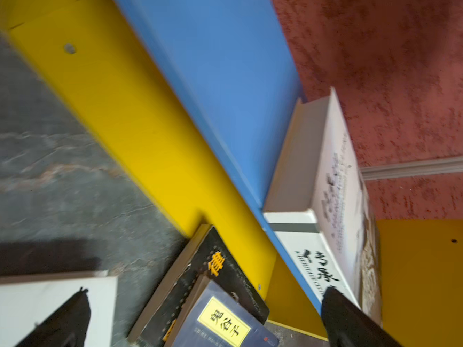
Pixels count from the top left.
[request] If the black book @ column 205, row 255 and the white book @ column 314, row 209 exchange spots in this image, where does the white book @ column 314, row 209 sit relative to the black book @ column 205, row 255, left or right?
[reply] left
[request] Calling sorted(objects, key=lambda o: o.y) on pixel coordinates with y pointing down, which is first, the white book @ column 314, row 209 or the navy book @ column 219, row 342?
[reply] the white book
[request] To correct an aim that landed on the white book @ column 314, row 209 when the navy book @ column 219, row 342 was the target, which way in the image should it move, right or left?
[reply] left
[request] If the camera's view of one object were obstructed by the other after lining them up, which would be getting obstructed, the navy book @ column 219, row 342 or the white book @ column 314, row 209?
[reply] the navy book
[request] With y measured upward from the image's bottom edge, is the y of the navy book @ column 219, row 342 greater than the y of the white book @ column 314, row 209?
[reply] no
